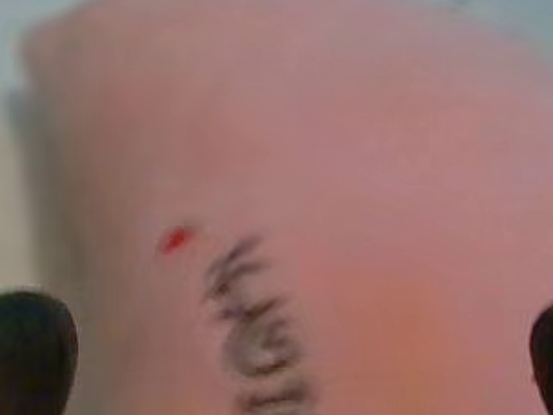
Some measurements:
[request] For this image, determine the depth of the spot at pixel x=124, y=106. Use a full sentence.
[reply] The camera sees the spot at pixel x=124, y=106 at a depth of 25.2 cm.
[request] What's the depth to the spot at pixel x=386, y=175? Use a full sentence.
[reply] From where the picture was taken, the spot at pixel x=386, y=175 is about 19.1 cm away.
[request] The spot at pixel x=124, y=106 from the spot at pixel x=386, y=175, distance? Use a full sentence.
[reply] The Euclidean distance from the spot at pixel x=124, y=106 to the spot at pixel x=386, y=175 measures 10.3 cm.
